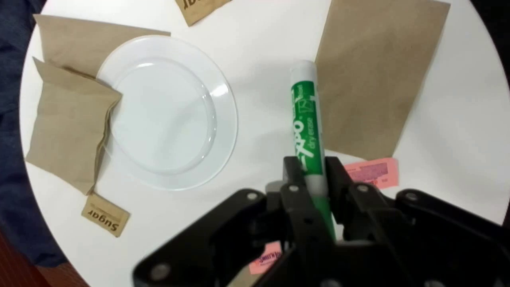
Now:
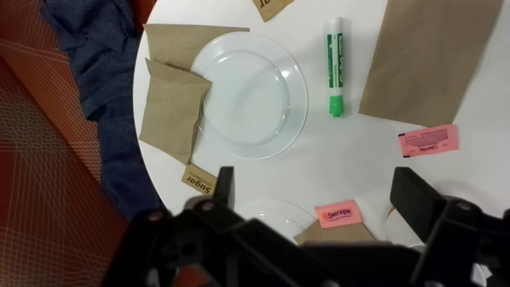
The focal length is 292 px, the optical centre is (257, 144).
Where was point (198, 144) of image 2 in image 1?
[104, 170]
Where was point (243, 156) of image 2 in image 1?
[159, 186]
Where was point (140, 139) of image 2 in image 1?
[27, 160]
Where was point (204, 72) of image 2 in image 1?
[114, 81]
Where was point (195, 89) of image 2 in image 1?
[100, 100]
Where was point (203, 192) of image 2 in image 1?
[109, 229]
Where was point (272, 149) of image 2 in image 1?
[195, 178]
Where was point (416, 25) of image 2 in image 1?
[357, 47]
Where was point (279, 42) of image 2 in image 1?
[205, 52]
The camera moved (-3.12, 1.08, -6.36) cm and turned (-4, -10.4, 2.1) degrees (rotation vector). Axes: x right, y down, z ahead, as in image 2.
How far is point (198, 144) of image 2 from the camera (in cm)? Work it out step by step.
Same point in image 1: (104, 170)
Lens distortion: small
Corrected for the turn = (104, 170) rotated by (4, 10.4, -2.1) degrees = (167, 153)
Shift in x = 167 - 198 = -31 px
Pixels from centre = 167 - 257 = -90 px
Depth = (focal length · move right - pixels from centre · move ahead) / shift = (292 · (-3.12) - (-90) · (-6.36)) / (-31) = (-911.04 - 572.4) / (-31) = -1483.44 / (-31) = 47.9 cm
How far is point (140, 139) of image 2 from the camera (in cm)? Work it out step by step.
Same point in image 1: (27, 160)
Lens distortion: small
Corrected for the turn = (27, 160) rotated by (4, 10.4, -2.1) degrees = (104, 145)
Shift in x = 104 - 140 = -36 px
Pixels from centre = 104 - 257 = -153 px
Depth = (focal length · move right - pixels from centre · move ahead) / shift = (292 · (-3.12) - (-153) · (-6.36)) / (-36) = (-911.04 - 973.08) / (-36) = -1884.12 / (-36) = 52.3 cm
